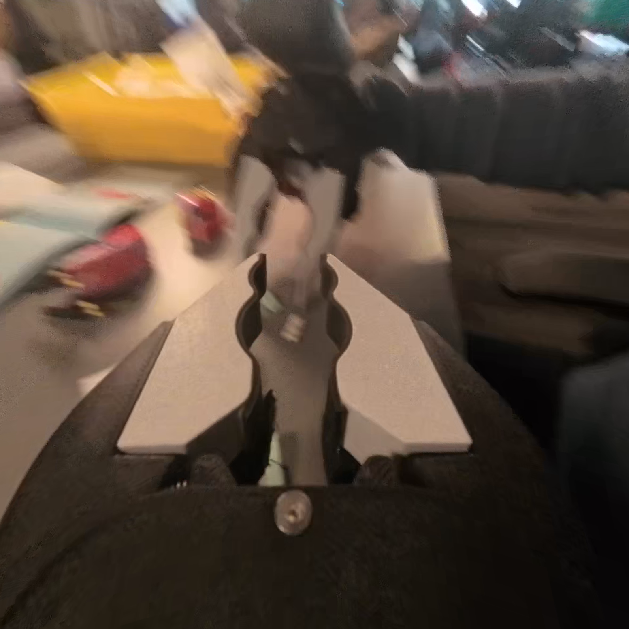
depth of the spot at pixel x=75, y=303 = 23.2 cm
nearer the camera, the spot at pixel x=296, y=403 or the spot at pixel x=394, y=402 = the spot at pixel x=394, y=402
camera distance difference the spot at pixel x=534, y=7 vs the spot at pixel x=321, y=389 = 318.2 cm
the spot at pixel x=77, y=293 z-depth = 25.9 cm
